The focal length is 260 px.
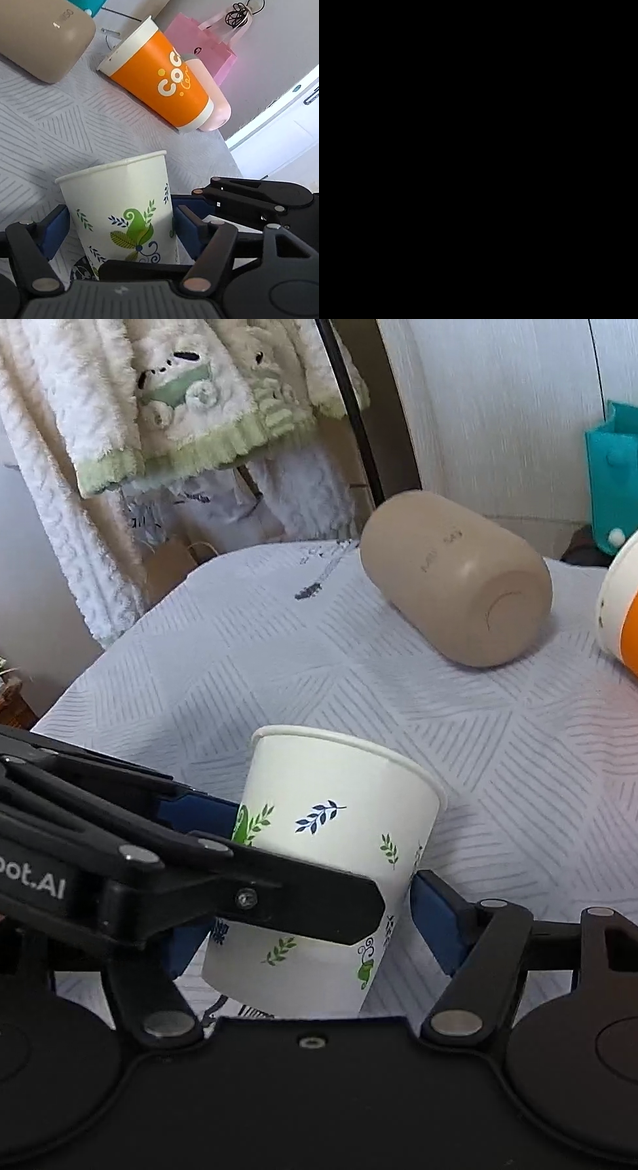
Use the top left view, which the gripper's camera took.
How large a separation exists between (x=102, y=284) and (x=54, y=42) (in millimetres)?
184

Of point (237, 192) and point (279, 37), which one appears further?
point (279, 37)

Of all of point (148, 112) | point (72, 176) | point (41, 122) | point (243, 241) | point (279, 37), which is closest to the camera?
point (243, 241)

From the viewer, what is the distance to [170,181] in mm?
270

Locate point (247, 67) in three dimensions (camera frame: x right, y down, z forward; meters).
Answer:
(0.317, -0.315, 0.827)

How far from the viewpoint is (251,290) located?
58 mm

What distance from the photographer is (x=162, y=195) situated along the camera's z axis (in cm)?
13.2

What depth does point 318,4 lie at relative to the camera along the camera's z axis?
622mm

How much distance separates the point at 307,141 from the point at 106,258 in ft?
4.918

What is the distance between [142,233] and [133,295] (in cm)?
6.6

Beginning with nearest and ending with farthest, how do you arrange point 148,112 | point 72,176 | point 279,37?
1. point 72,176
2. point 148,112
3. point 279,37

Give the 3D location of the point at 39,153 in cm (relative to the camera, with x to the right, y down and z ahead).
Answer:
(-8.9, -0.4, 17.8)

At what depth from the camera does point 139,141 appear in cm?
26.8

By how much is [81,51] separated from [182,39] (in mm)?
801

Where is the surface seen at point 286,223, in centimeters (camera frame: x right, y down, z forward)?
(8.3, 4.1, 14.8)

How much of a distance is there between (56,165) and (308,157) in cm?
173.3

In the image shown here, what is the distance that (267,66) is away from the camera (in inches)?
30.65

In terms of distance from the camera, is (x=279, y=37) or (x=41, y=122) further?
(x=279, y=37)

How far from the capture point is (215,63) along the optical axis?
81.8cm

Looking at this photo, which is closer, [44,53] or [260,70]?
[44,53]

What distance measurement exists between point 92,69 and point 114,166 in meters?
0.208

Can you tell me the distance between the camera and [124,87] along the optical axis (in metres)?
0.293

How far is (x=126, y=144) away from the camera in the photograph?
250mm
